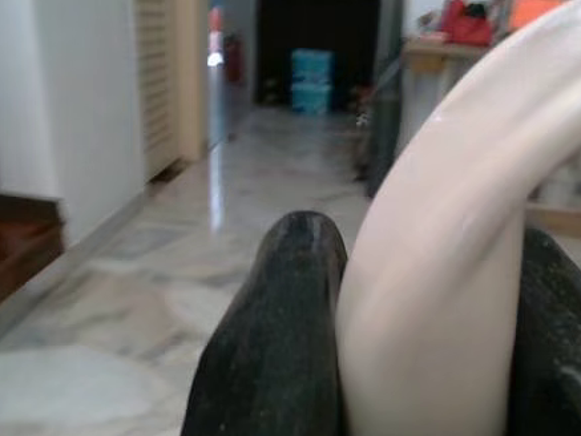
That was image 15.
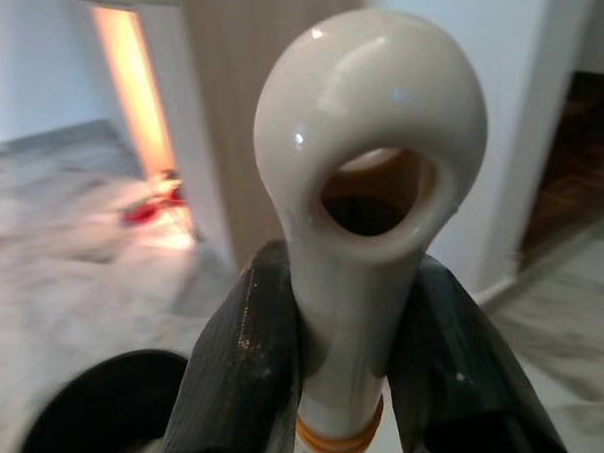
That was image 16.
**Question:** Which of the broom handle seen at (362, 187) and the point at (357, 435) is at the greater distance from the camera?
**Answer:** point at (357, 435)

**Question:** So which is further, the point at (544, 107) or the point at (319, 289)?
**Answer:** point at (544, 107)

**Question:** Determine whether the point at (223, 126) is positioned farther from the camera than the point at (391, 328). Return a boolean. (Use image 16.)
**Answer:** true

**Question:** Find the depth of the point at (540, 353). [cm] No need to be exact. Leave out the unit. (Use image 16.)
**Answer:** 94

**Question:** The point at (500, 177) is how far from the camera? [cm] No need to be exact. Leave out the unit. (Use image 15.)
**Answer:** 7

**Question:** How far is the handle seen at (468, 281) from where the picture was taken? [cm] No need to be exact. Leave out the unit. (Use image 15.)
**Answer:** 6

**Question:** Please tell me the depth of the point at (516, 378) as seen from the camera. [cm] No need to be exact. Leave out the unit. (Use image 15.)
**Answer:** 6

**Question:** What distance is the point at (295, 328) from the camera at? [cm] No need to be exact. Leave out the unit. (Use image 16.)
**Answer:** 6

